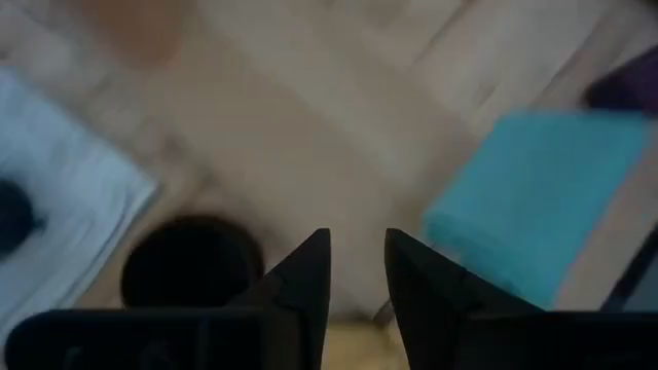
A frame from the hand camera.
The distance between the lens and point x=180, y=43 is 0.320 metres.
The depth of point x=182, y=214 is 0.337 metres.
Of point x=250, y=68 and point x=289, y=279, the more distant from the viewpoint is point x=250, y=68.
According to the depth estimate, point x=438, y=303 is 0.065 metres from the camera.
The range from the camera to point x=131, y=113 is 0.345 metres.
